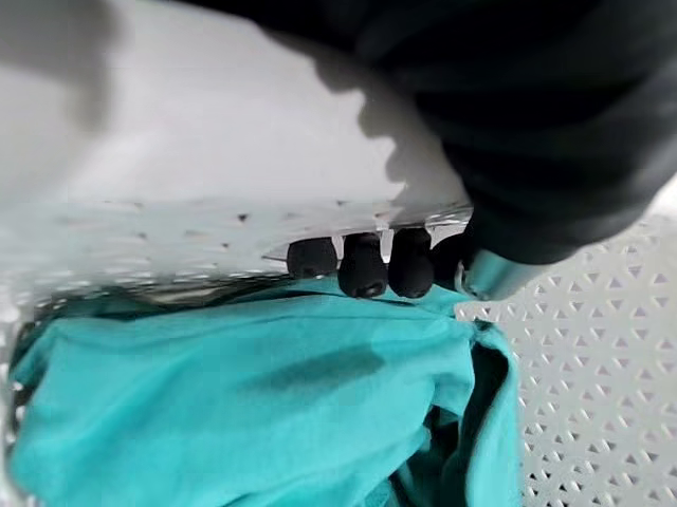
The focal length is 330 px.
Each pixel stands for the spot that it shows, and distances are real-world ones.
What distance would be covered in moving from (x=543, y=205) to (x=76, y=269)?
0.117m

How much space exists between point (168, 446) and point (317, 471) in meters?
0.059

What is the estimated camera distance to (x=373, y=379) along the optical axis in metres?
0.147

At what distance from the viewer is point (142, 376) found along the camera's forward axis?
5.01 inches

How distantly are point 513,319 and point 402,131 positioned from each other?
0.691ft

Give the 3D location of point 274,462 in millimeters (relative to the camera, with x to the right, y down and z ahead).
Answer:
(-28, 75, 131)

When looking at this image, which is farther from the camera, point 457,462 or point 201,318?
point 457,462

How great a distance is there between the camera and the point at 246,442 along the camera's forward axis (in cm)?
12.9

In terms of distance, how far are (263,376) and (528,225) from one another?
0.112 meters

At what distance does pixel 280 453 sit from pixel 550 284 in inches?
7.76

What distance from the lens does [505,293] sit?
108 millimetres

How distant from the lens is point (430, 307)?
18.5cm

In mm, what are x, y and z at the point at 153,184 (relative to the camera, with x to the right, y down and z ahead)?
(-30, -14, 52)

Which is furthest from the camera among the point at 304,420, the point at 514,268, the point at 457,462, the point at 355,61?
the point at 457,462

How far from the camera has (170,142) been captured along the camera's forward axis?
0.165ft

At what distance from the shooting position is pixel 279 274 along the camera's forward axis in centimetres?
15.2

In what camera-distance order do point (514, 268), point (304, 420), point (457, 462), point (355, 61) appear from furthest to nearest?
point (457, 462) > point (304, 420) > point (514, 268) > point (355, 61)

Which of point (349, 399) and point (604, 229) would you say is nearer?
point (604, 229)

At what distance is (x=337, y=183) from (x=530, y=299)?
0.211 meters

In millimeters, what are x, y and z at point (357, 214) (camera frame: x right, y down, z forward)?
(3, -15, 84)

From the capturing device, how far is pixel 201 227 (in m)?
0.075

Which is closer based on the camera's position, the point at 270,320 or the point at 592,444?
the point at 270,320

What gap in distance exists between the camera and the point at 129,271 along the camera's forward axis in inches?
4.12
